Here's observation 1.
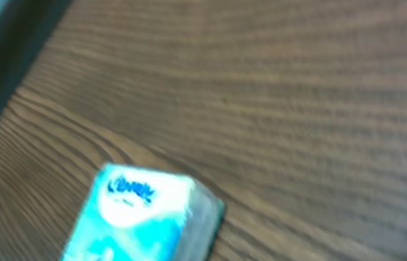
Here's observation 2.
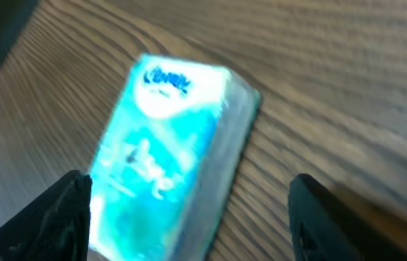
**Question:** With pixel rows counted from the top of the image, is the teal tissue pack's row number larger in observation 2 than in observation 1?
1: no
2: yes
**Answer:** 1

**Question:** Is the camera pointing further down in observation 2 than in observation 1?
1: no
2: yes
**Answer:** 2

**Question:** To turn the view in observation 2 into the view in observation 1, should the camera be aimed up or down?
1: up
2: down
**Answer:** 1

